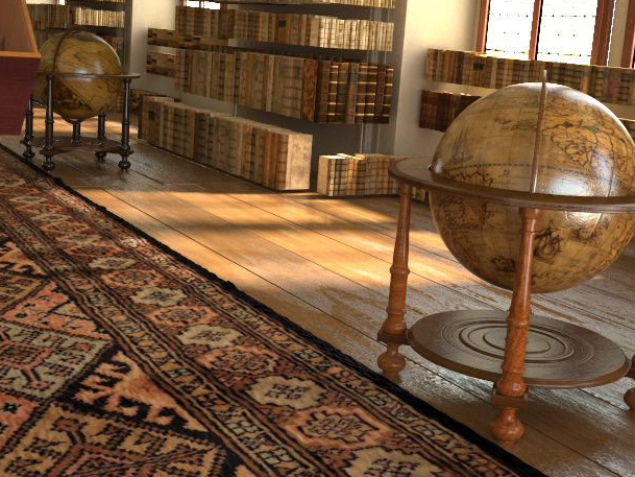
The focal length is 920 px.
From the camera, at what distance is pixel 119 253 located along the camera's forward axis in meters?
6.08

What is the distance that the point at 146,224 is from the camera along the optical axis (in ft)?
23.3

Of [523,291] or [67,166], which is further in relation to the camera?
[67,166]

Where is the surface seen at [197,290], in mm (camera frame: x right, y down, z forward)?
(-690, 299, 5345)

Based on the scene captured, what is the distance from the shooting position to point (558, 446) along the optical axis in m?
3.66

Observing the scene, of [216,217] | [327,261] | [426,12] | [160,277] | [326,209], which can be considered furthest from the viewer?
[426,12]

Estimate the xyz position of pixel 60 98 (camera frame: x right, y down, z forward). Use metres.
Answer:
(-2.57, -1.40, 9.24)

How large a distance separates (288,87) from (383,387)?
564cm

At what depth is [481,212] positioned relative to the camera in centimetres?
367

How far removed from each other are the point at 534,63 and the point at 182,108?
4.59 meters

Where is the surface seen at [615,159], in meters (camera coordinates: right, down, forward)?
(1.18, -0.31, 3.63)

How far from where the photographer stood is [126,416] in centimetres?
359

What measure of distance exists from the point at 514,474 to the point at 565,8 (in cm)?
615

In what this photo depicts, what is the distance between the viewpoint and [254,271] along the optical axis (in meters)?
5.95

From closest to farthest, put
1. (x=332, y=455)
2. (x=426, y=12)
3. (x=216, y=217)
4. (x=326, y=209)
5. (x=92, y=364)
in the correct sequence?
(x=332, y=455), (x=92, y=364), (x=216, y=217), (x=326, y=209), (x=426, y=12)

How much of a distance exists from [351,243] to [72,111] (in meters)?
3.88

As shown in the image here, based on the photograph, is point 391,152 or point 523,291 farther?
point 391,152

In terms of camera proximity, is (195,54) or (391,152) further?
(195,54)

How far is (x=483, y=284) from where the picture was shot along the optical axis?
6.04 meters

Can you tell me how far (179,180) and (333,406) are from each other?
5750mm

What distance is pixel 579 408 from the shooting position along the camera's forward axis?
406cm

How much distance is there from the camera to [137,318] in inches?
188

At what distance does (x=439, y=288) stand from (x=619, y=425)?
2.08m
